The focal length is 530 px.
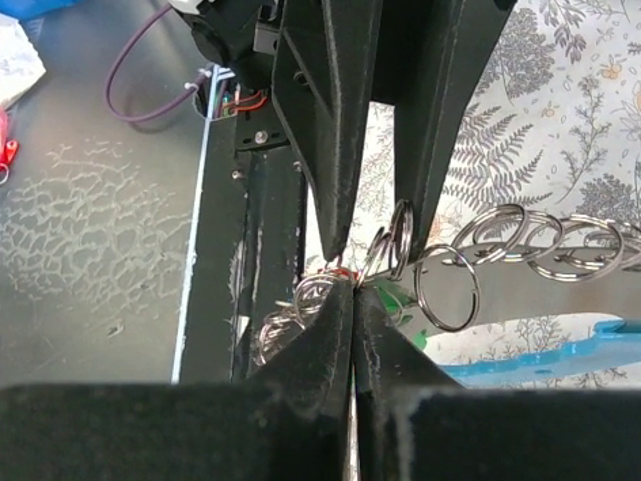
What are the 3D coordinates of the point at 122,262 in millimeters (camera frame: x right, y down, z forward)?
(-219, 25, 608)

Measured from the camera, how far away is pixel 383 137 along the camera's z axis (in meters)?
0.54

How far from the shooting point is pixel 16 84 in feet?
2.63

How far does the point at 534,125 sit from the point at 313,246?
23.8cm

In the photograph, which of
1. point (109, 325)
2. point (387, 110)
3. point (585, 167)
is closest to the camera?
point (585, 167)

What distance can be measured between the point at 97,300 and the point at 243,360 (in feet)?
0.67

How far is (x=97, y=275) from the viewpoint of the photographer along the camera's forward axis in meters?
0.62

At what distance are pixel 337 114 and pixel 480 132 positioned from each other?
15.39 inches

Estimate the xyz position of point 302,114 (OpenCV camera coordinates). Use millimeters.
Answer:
(-6, -43, 181)

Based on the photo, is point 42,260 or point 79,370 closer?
point 79,370

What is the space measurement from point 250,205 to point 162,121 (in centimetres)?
19.1

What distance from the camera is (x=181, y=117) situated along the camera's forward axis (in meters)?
0.66

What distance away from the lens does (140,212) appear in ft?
2.05

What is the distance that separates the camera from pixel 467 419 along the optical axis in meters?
0.03

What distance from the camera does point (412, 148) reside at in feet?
0.51

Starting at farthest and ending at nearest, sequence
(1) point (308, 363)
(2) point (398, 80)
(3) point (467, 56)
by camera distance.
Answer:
(2) point (398, 80), (3) point (467, 56), (1) point (308, 363)

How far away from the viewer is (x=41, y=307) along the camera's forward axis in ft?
2.08

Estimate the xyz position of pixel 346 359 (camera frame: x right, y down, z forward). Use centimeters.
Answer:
(0.5, 2.1, 9.4)

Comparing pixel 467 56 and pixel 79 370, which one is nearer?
pixel 467 56

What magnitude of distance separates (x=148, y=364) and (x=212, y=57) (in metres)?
0.32

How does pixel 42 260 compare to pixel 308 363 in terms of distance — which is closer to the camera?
pixel 308 363

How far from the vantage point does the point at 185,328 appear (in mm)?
543

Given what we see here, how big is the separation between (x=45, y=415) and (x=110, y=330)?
1.929 ft
